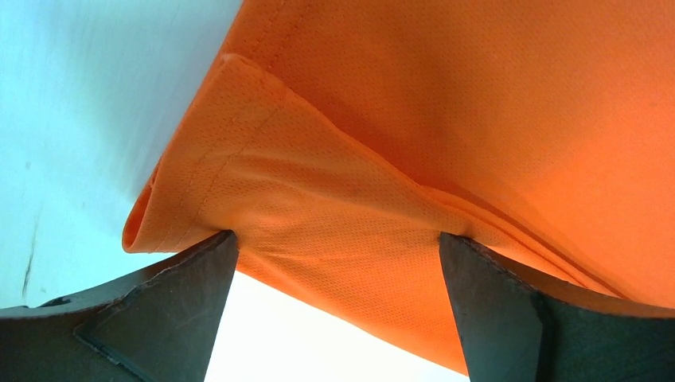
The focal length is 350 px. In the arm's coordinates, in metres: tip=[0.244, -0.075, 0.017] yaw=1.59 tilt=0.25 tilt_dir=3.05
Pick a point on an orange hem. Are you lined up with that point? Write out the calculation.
Orange hem: at (335, 231)
Going straight down, the gripper lands at: (338, 236)
Offset right in the picture ≈ -0.002 m
Offset up in the picture ≈ 0.007 m
Picture right, in the arm's axes = (cos(yaw), sin(yaw)) = (cos(1.59), sin(1.59)) = (-0.019, 1.000)
Picture up, in the arm's axes = (-sin(yaw), cos(yaw)) = (-1.000, -0.019)
Move = offset right × picture right + offset up × picture up = -0.002 × (-0.019, 1.000) + 0.007 × (-1.000, -0.019) = (-0.007, -0.002) m
Goal = tip + move = (0.244, -0.075) + (-0.007, -0.002) = (0.237, -0.077) m
Distance to move = √((-0.007)² + (-0.002)²) = 0.007 m
Lined up (within 0.02 m)? 0.007 < 0.02, so yes
